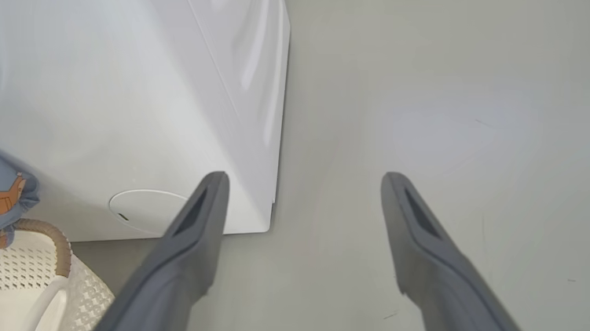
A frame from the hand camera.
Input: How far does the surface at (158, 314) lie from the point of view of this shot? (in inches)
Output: It's roughly 2.7 inches from the lens.
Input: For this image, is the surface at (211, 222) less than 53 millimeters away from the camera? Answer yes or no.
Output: No
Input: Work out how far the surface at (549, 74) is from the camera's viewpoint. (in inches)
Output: About 20.3 inches from the camera.
